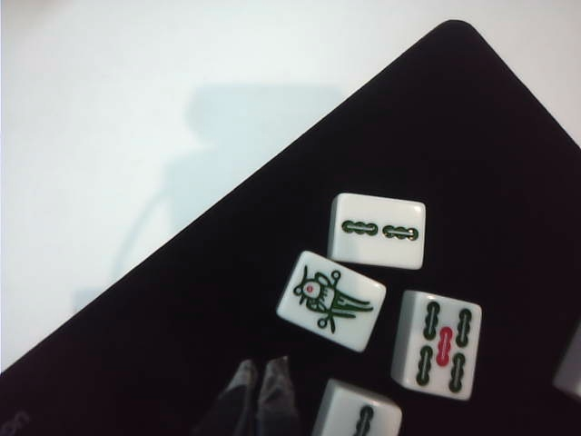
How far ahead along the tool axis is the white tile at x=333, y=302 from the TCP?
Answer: The white tile at x=333, y=302 is 8.2 cm ahead.
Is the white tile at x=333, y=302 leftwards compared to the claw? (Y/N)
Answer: N
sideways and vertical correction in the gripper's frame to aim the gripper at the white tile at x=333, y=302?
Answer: It's 2.5 cm right and 4.5 cm down in the gripper's frame.
